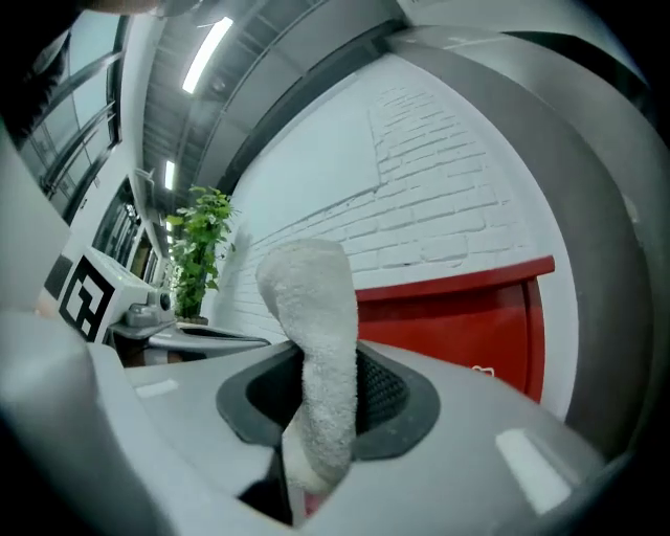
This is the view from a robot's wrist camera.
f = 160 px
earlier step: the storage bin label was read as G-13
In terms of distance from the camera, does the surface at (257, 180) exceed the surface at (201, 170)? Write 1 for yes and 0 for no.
0

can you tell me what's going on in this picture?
a fisheye view from a gripper shows a fuzzy white piece of material held up in front, with a red object, a leafy green plant and a white brick wall behind it.

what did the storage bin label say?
g-13

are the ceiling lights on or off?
they're on

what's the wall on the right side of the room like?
it has a brick pattern painted white.

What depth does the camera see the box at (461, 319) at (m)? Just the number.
0.135

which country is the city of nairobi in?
kenya

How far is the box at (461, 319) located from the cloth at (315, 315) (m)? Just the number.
0.161

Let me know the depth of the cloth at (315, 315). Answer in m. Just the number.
0.075

